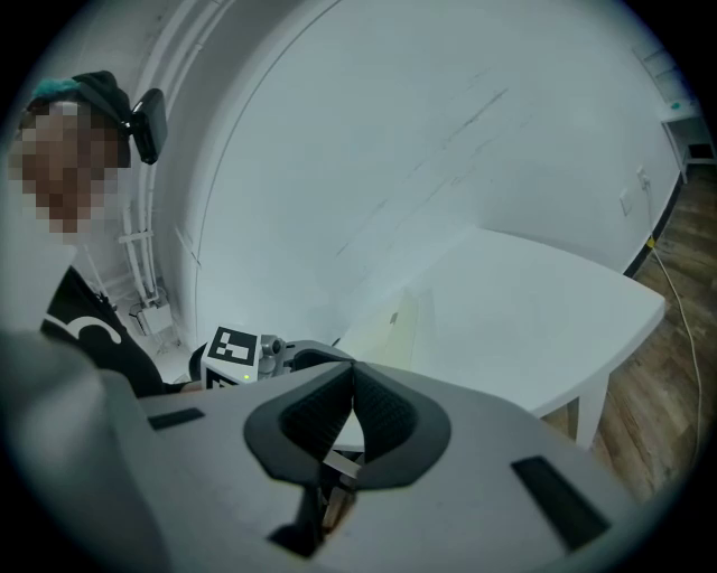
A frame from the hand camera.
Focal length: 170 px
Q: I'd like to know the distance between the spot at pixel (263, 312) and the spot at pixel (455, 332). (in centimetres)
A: 127.6
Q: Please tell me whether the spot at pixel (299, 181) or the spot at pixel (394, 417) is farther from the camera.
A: spot at pixel (299, 181)
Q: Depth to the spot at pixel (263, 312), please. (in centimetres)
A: 118.2
